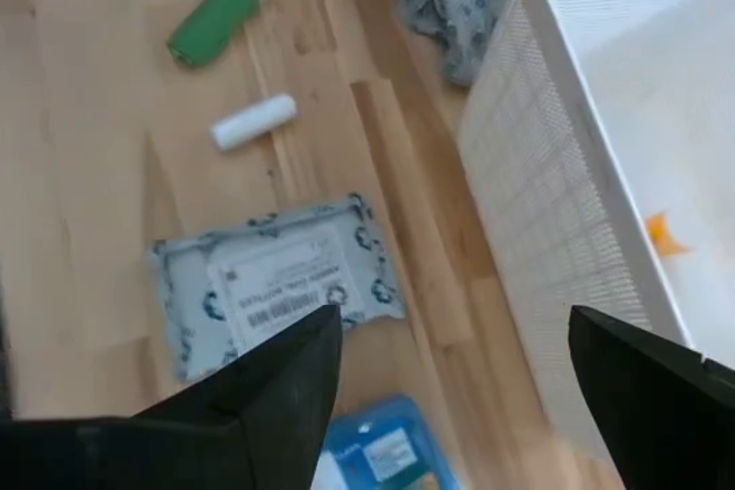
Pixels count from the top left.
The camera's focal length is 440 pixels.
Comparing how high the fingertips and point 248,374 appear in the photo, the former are higher.
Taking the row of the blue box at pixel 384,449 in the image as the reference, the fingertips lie above it.
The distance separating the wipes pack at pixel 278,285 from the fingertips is 26.5 cm.
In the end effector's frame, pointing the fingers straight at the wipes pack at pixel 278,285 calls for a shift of 12.3 cm to the left and 9.4 cm down.
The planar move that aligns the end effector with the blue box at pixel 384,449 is 3.9 cm to the left and 20.5 cm down.
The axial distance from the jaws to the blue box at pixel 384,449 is 16.1 cm.
